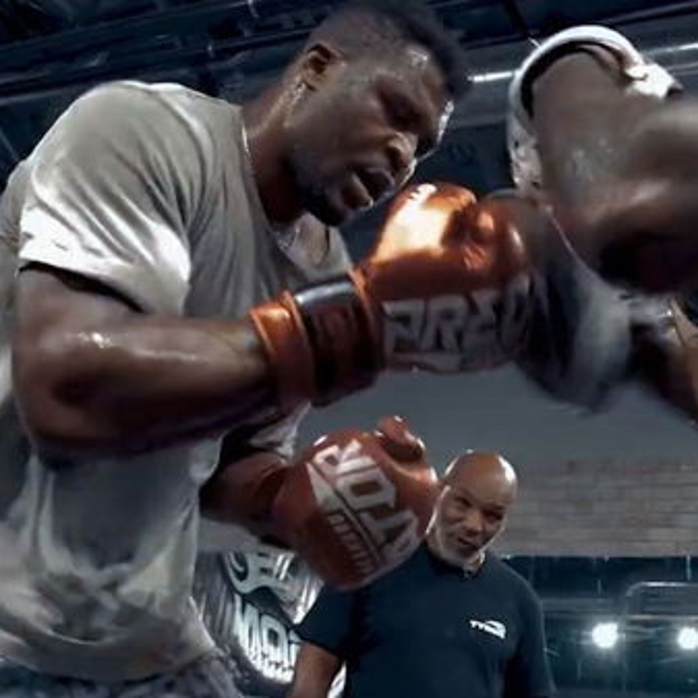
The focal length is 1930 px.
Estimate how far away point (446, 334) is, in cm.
193.8
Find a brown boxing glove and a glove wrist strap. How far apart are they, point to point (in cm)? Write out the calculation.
Brown boxing glove: at (406, 301), depth ≈ 194.1 cm
Glove wrist strap: at (320, 342), depth ≈ 193.9 cm
Gap in the image plane ≈ 9.7 cm
Depth gap = 194.1 - 193.9 = 0.2 cm
Straight-line distance = √(gap in the image plane² + depth gap²) = √(9.7² + 0.2²) = 9.7 cm
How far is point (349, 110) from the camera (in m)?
2.370
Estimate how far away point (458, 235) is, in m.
1.952
